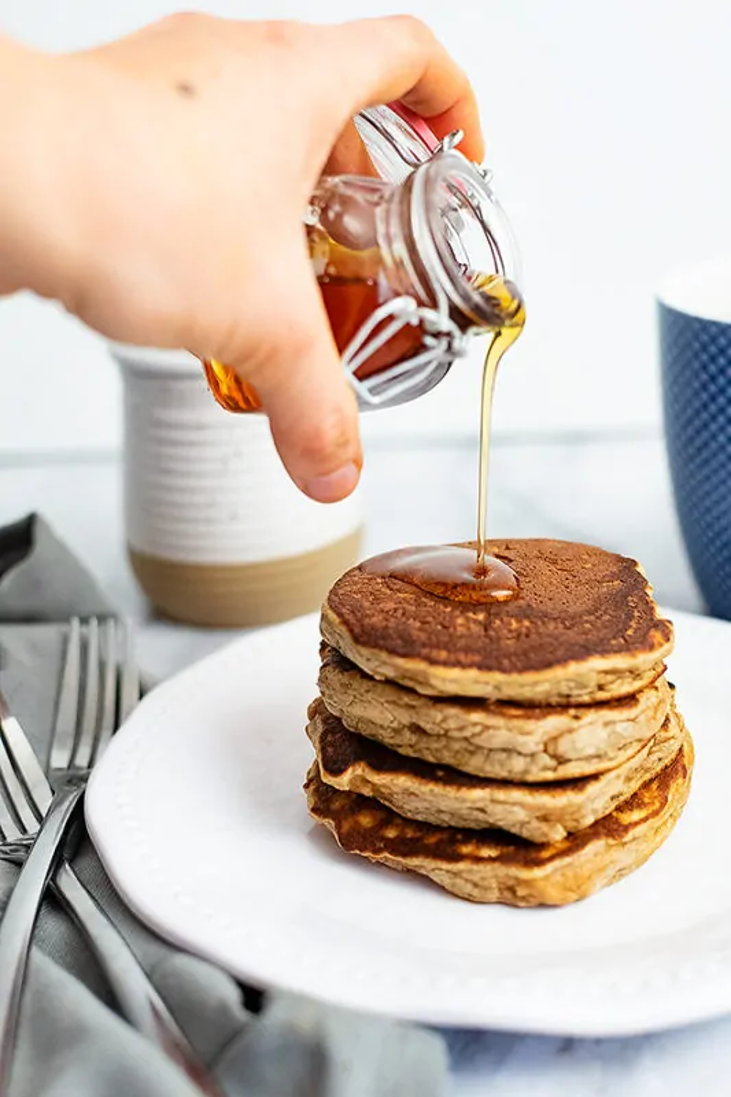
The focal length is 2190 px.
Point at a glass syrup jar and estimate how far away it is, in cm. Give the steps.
Location: (403, 263)
Edges: (360, 406), (458, 132)
Apparent size = √((458 − 360)² + (406 − 132)²) = 291 px
True size ≈ 7.3 cm
Distance = focal length × true size / apparent size = 2190 × 7.3 / 291 = 54.9 cm
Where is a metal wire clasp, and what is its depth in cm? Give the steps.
Location: (413, 366)
Edges: (350, 380), (453, 321)
Apparent size = √((453 − 350)² + (380 − 321)²) = 119 px
True size ≈ 3.0 cm
Distance = focal length × true size / apparent size = 2190 × 3.0 / 119 = 55.2 cm
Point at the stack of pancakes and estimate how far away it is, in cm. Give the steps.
Location: (501, 727)
Edges: (309, 727), (685, 730)
Apparent size = √((685 − 309)² + (730 − 727)²) = 376 px
True size ≈ 9.8 cm
Distance = focal length × true size / apparent size = 2190 × 9.8 / 376 = 57.1 cm
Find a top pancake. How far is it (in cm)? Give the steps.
Location: (513, 638)
Edges: (321, 630), (669, 627)
Apparent size = √((669 − 321)² + (630 − 627)²) = 348 px
True size ≈ 9.2 cm
Distance = focal length × true size / apparent size = 2190 × 9.2 / 348 = 57.9 cm
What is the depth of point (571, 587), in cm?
61.0
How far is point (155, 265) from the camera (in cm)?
49.3
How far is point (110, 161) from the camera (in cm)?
48.1
